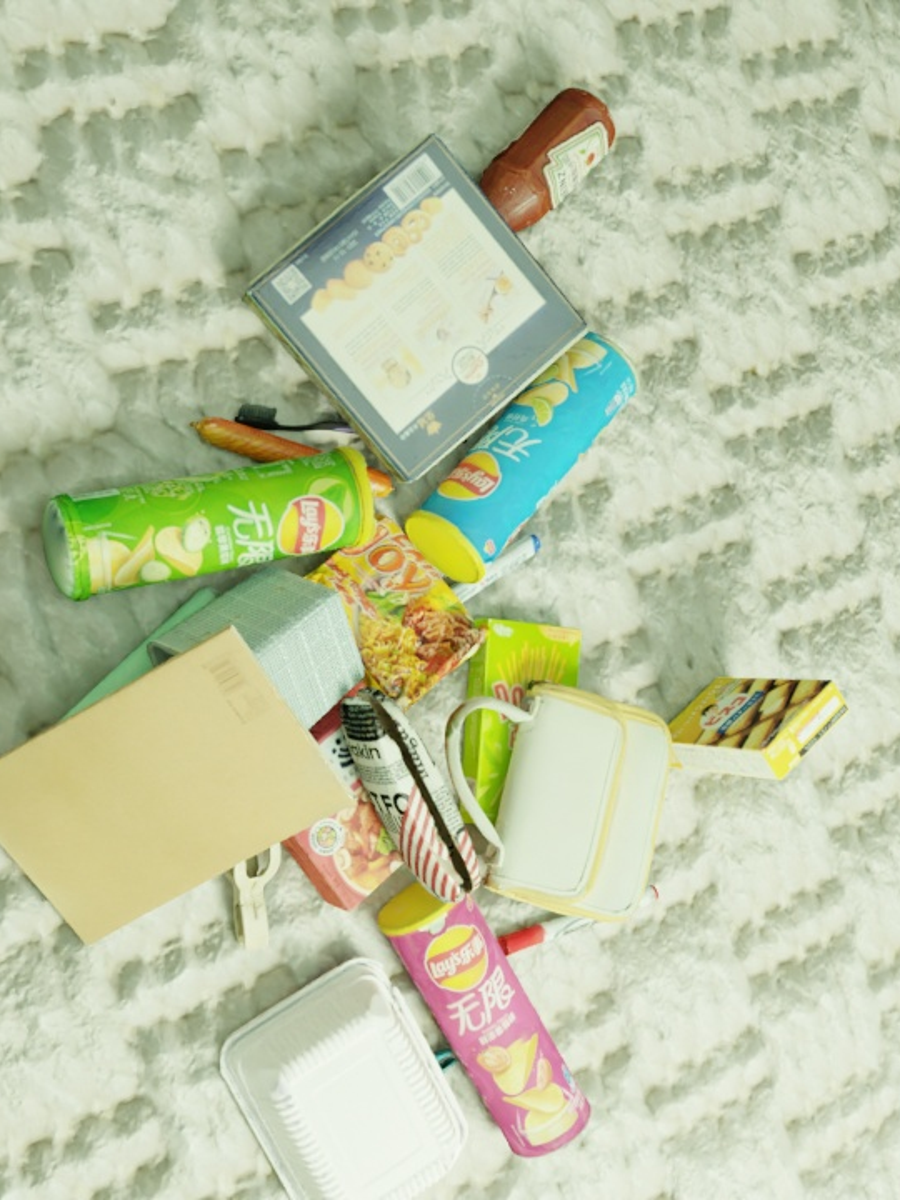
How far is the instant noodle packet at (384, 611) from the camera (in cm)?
110.3
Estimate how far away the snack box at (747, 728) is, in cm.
119.7
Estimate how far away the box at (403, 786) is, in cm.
105.3
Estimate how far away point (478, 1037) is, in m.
1.089
